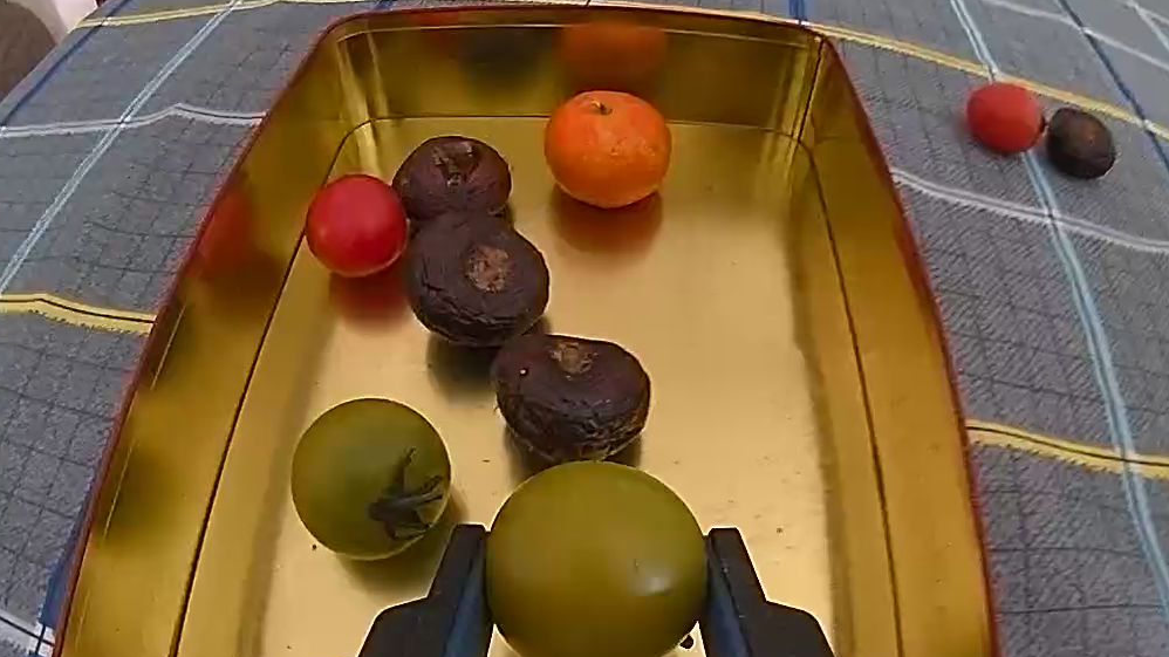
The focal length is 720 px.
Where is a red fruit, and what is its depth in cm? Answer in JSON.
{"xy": [357, 223], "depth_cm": 19.8}
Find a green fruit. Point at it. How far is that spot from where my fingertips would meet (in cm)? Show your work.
Where the fingertips would meet: at (590, 546), depth: about 13.1 cm
Green fruit: at (370, 472), depth: about 14.5 cm
Ahead = object depth - fingertip depth = 14.5 - 13.1 = 1.4 cm
Right of the fingertips: about -4.6 cm
Down from the fingertips: about -1.1 cm
Distance = sqrt(ahead^2 + right^2 + down^2) = sqrt(1.4^2 + (-4.6)^2 + (-1.1)^2) = 4.9 cm
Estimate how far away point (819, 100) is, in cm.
23.0
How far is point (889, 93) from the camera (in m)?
0.287
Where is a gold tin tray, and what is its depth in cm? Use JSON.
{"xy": [767, 292], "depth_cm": 21.7}
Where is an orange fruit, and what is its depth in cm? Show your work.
Position in the image: (604, 144)
Edge pixels: (545, 149), (670, 149)
Apparent size = 670 - 545 = 125 px
Physical size: about 3.9 cm
Distance from the camera = focal length * physical size / apparent size = 720 * 3.9 / 125 = 22.5 cm
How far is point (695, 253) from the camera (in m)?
0.225
